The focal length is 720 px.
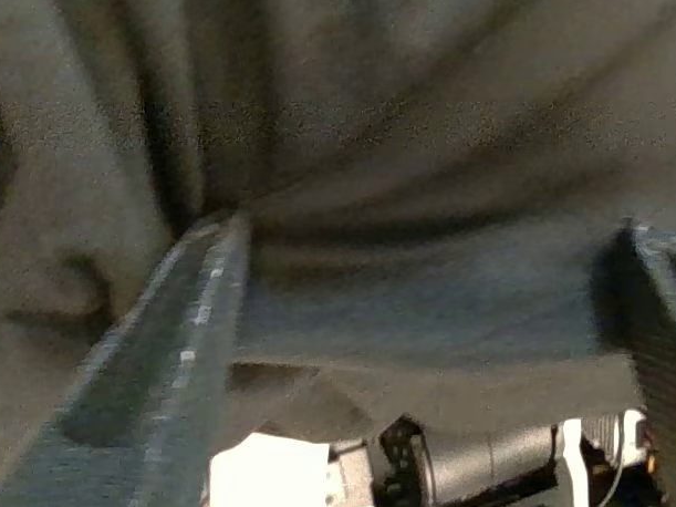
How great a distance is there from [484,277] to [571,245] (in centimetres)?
1.6

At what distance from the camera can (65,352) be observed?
0.109 m

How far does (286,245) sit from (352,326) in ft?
0.057

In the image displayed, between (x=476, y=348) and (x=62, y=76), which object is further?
(x=476, y=348)

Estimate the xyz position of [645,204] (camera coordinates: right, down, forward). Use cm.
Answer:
(5.4, -0.9, 12.3)

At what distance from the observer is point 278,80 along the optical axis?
0.102m

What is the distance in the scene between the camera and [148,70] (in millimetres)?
94

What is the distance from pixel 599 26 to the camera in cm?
10.4

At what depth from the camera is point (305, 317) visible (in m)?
0.118

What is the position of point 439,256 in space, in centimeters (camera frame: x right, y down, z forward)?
(1.7, 0.0, 11.9)

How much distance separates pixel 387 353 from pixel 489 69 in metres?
0.049

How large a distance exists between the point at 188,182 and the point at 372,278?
34 millimetres

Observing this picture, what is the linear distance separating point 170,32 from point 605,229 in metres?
0.078

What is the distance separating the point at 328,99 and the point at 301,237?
0.024m

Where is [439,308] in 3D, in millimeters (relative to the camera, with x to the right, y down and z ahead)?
(17, 9, 121)

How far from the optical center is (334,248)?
0.117 m

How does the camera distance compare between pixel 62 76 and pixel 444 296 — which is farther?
pixel 444 296

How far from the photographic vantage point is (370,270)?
0.391 ft

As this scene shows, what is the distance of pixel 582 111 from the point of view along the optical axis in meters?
0.112

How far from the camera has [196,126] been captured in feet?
0.332
